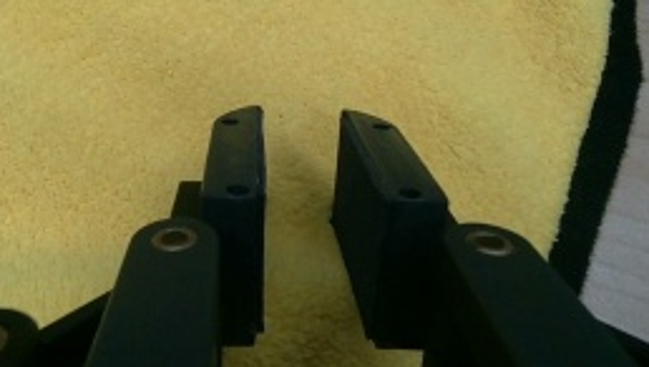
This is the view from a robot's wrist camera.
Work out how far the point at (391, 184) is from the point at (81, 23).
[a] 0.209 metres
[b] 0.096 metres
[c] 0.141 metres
[b]

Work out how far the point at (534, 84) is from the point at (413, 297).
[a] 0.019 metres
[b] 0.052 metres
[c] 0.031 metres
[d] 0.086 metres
[d]

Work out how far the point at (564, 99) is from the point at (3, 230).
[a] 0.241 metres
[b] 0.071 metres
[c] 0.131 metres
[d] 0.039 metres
[c]

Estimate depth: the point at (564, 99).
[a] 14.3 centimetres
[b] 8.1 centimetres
[a]

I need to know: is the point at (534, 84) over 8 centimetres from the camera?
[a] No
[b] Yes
[b]

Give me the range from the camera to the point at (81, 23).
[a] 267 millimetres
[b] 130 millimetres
[b]

